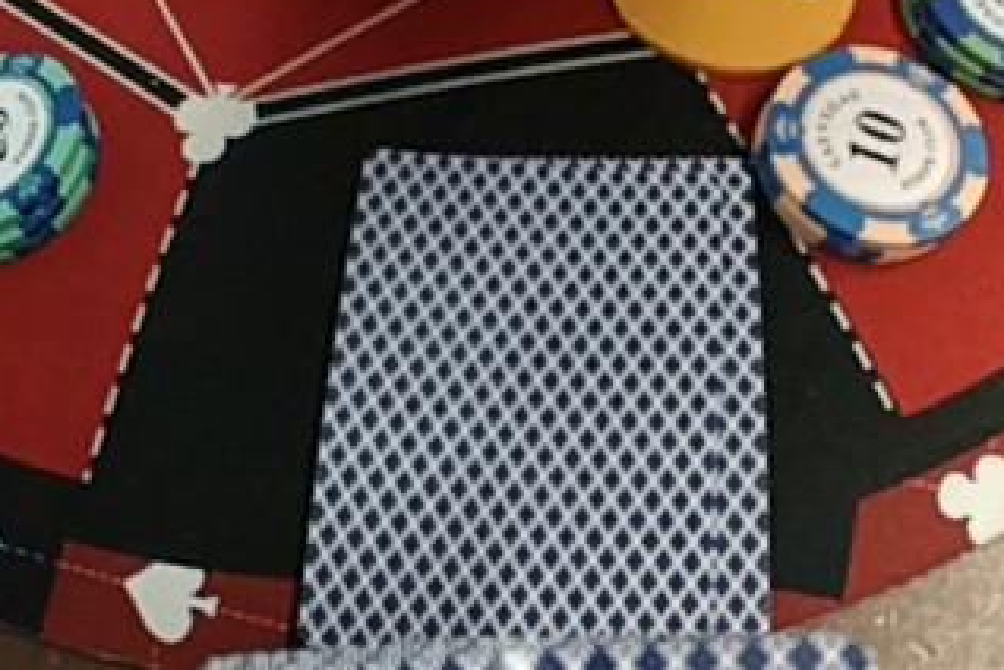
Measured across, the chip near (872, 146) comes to 1.6 inches.
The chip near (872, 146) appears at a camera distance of 6.8 inches.
